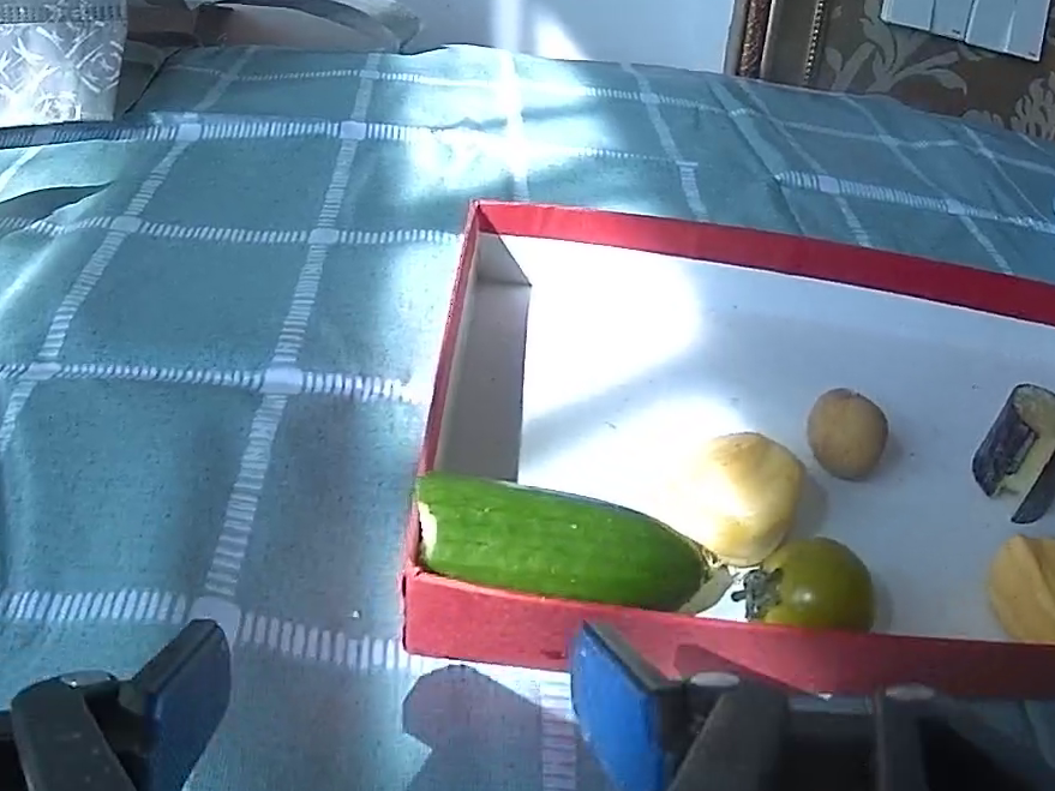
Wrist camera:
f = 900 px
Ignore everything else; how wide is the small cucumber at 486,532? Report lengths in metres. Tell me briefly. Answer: Around 0.026 meters across.
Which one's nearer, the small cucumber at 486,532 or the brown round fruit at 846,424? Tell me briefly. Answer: Pretty sure it's the small cucumber.
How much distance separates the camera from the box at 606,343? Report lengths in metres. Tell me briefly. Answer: 0.323 meters, roughly.
